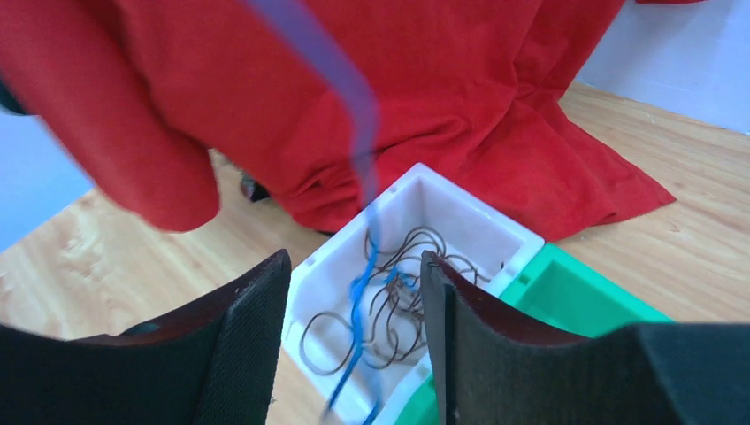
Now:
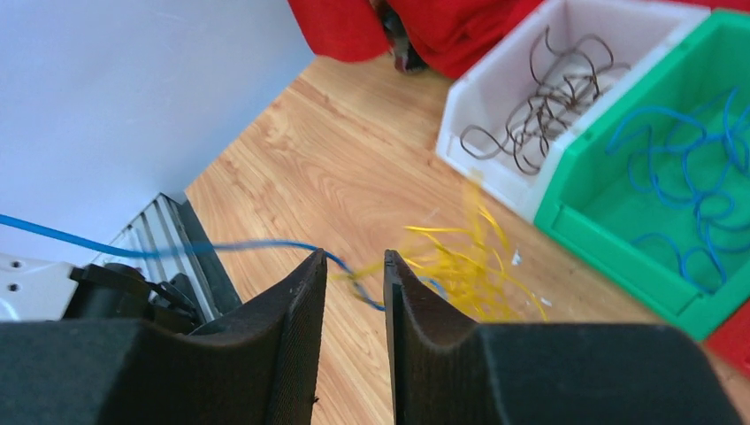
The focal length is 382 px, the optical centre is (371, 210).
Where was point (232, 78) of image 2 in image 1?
[18, 163]
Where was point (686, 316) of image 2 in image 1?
out of view
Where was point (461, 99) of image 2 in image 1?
[305, 282]
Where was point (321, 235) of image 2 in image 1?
out of view
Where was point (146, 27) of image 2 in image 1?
out of view
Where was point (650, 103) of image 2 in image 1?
hidden
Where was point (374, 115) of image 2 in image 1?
[211, 246]
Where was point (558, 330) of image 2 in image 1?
on the gripper
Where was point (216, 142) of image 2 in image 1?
out of view
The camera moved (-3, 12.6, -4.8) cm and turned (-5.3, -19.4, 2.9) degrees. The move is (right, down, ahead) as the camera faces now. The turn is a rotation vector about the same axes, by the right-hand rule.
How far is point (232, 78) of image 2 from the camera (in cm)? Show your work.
In image 1: (18, 163)
Lens distortion: small
Without the rotation = (18, 163) rotated by (5.3, 19.4, -2.9) degrees = (201, 151)
Parallax in y = 151 - 78 = 73 px
Pixels from centre = 151 - 210 = -59 px
Depth = (focal length · move down - pixels from centre · move ahead) / parallax = (382 · 12.6 - (-59) · (-4.8)) / 73 = (4813.2 - 283.2) / 73 = 4530 / 73 = 62.1 cm
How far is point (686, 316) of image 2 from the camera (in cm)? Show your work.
In image 1: out of view, so can't triangulate
Depth by eye ≈ 21.5 cm
